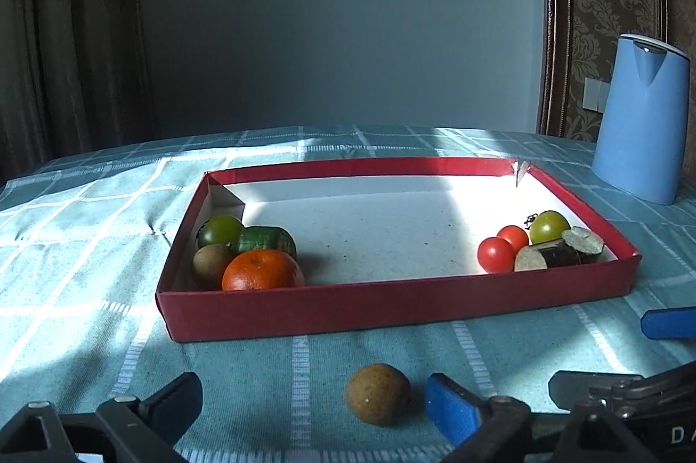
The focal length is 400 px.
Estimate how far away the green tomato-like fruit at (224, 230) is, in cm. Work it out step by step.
Real size ≈ 3.0 cm
Edges: (198, 231), (243, 230)
Size in pixels = √((243 − 198)² + (231 − 230)²) = 45 px
Depth = focal length × real size ÷ size in pixels = 400 × 3.0 ÷ 45 = 26.7 cm
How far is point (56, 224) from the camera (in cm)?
34.2
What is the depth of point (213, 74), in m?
1.105
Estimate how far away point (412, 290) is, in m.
0.193
